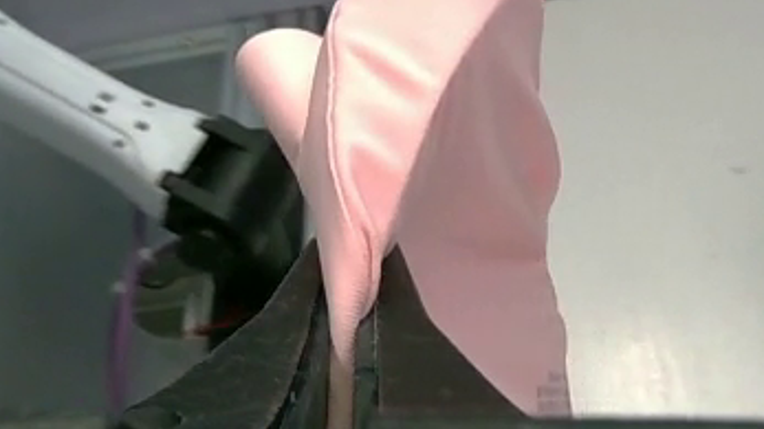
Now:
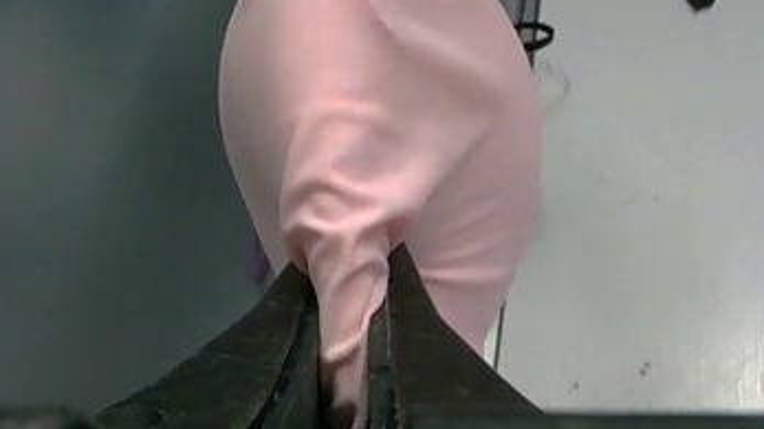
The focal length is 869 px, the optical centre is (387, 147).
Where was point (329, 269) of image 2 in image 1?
moved
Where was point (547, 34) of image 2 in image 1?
hidden
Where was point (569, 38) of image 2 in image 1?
hidden
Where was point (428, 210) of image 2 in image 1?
moved
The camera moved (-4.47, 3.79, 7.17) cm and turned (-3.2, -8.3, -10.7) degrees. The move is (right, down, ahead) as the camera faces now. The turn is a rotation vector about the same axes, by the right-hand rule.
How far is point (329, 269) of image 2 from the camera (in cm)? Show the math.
In image 1: it moved, so can't triangulate
Estimated depth ≈ 11.7 cm
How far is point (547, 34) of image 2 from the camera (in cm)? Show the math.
In image 1: hidden, so can't triangulate
Estimated depth ≈ 66.1 cm
